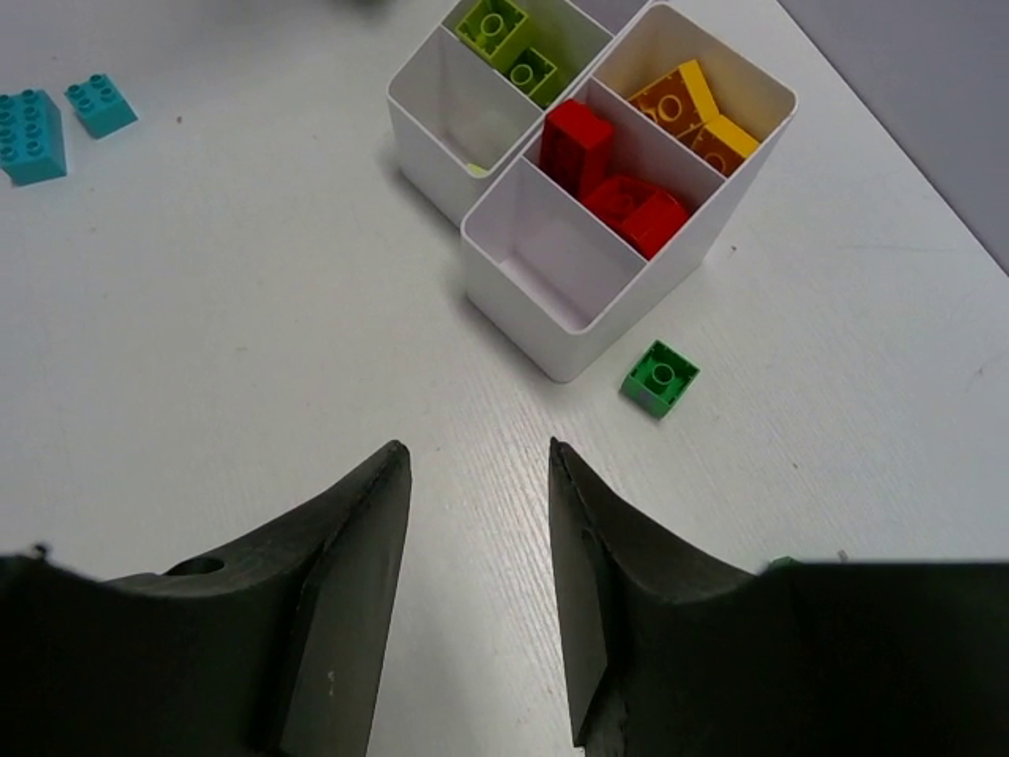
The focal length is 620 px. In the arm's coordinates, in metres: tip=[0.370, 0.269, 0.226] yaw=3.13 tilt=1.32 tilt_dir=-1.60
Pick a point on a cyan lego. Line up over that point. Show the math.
Cyan lego: pixel (33, 156)
Spot straight below the gripper: (472, 574)
Error right in the image ≈ -0.303 m
Error up in the image ≈ 0.265 m
Image right, in the arm's axes = (cos(yaw), sin(yaw)) = (cos(3.13), sin(3.13)) = (-1.000, 0.012)
Image up, in the arm's axes = (-sin(yaw), cos(yaw)) = (-0.012, -1.000)
Move = error right × image right + error up × image up = -0.303 × (-1.000, 0.012) + 0.265 × (-0.012, -1.000) = (0.300, -0.269) m
New position = tip + move = (0.370, 0.269) + (0.300, -0.269) = (0.670, 0.000) m
Distance to move = √(0.300² + (-0.269)²) = 0.403 m
Lined up before the move (within 0.02 m)? 0.403 ≥ 0.02, so no
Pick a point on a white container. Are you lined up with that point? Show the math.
White container: pixel (562, 284)
Spot straight below the gripper: (472, 574)
Error right in the image ≈ 0.051 m
Error up in the image ≈ 0.173 m
Image right, in the arm's axes = (cos(yaw), sin(yaw)) = (cos(3.13), sin(3.13)) = (-1.000, 0.012)
Image up, in the arm's axes = (-sin(yaw), cos(yaw)) = (-0.012, -1.000)
Move = error right × image right + error up × image up = 0.051 × (-1.000, 0.012) + 0.173 × (-0.012, -1.000) = (-0.053, -0.172) m
New position = tip + move = (0.370, 0.269) + (-0.053, -0.172) = (0.317, 0.097) m
Distance to move = √((-0.053)² + (-0.172)²) = 0.180 m
Lined up (within 0.02 m)? 0.180 ≥ 0.02, so no
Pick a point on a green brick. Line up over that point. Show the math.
Green brick: pixel (664, 374)
Spot straight below the gripper: (472, 574)
Error right in the image ≈ 0.112 m
Error up in the image ≈ 0.114 m
Image right, in the arm's axes = (cos(yaw), sin(yaw)) = (cos(3.13), sin(3.13)) = (-1.000, 0.012)
Image up, in the arm's axes = (-sin(yaw), cos(yaw)) = (-0.012, -1.000)
Move = error right × image right + error up × image up = 0.112 × (-1.000, 0.012) + 0.114 × (-0.012, -1.000) = (-0.113, -0.113) m
New position = tip + move = (0.370, 0.269) + (-0.113, -0.113) = (0.257, 0.156) m
Distance to move = √((-0.113)² + (-0.113)²) = 0.160 m
Lined up before the move (within 0.02 m)? 0.160 ≥ 0.02, so no
